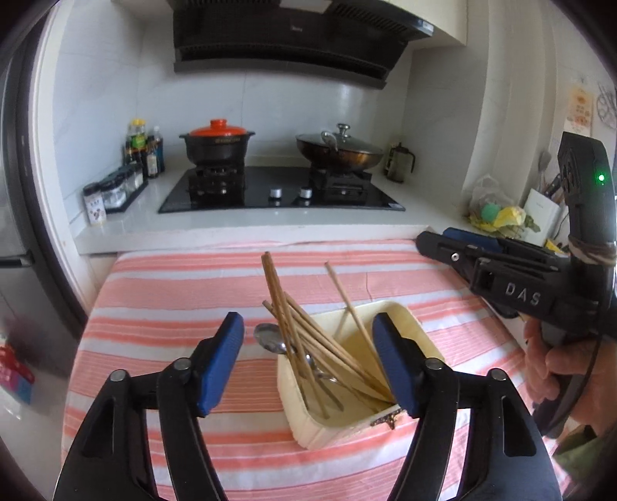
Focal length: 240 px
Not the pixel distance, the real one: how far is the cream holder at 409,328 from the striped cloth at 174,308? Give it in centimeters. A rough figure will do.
38 centimeters
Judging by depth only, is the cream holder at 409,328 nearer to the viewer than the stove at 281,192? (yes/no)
yes
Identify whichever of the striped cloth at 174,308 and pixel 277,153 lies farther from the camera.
pixel 277,153
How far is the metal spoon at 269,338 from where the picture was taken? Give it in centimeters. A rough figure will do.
21 centimeters
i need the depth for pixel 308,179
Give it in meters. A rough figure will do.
0.86 meters
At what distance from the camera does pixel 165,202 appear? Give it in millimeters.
582 millimeters
